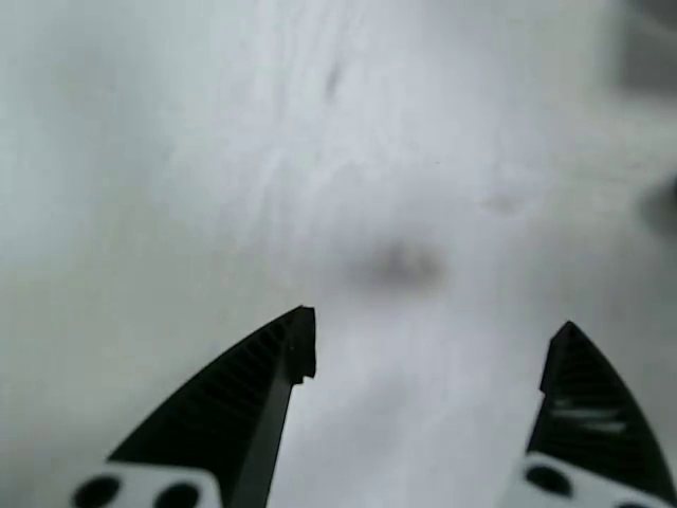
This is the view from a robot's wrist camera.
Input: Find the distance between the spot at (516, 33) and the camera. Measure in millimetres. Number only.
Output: 176
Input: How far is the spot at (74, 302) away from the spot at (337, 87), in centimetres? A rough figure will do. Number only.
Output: 12
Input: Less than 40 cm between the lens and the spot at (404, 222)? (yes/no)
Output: Yes
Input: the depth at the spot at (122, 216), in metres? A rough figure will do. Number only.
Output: 0.18
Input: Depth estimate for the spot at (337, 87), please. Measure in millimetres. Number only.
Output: 178
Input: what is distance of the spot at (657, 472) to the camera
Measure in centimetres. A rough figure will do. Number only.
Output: 8
